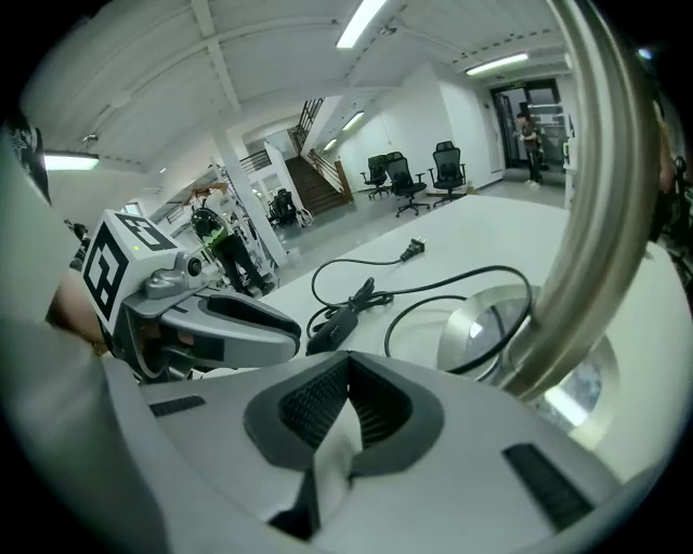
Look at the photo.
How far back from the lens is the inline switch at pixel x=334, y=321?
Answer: 17cm.
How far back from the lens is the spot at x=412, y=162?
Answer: 323cm.
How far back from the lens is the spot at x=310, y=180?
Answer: 458cm.
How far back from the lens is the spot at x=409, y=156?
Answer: 317cm.
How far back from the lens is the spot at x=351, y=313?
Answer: 18cm.
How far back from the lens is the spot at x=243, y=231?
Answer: 214cm.
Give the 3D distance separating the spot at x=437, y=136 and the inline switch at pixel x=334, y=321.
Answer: 387cm.
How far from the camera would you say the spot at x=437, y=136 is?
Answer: 236cm.
